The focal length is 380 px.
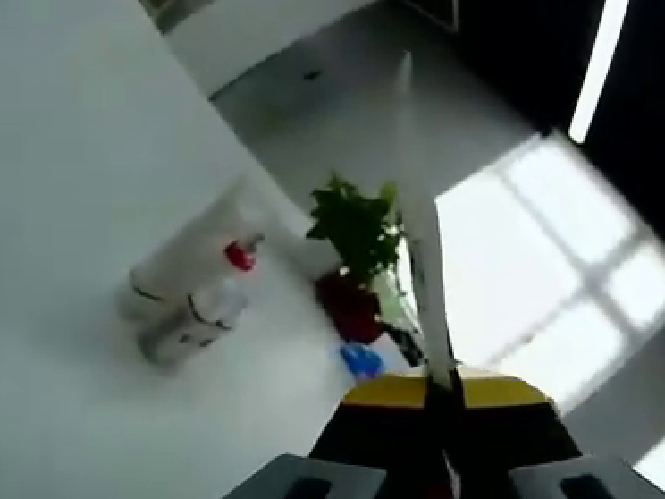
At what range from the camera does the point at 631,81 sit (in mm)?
1770

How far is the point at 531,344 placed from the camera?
210.5cm

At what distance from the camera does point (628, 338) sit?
1.884 m

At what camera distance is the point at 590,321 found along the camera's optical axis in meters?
2.013

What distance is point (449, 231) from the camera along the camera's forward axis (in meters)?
2.480

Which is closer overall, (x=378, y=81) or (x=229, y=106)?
(x=378, y=81)

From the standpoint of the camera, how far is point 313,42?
3.325m

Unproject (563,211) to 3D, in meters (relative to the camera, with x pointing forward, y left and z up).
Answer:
(2.285, -1.607, 0.241)

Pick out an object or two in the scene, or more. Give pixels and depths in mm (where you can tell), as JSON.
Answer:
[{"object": "potted plant", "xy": [361, 238], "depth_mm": 1107}, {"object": "red cap", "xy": [238, 251], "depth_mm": 357}, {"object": "white table", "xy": [22, 356]}]

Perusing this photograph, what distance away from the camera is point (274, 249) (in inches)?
40.09

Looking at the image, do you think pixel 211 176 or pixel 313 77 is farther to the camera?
pixel 313 77

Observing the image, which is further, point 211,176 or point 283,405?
point 211,176

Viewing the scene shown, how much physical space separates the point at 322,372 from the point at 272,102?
292.8 cm

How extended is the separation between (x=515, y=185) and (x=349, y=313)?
1.933m

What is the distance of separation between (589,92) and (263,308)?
2259 millimetres

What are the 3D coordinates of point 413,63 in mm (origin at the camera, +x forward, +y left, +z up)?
(2993, -658, 1634)

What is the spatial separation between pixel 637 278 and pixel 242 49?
3.373 m

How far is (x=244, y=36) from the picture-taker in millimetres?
2493
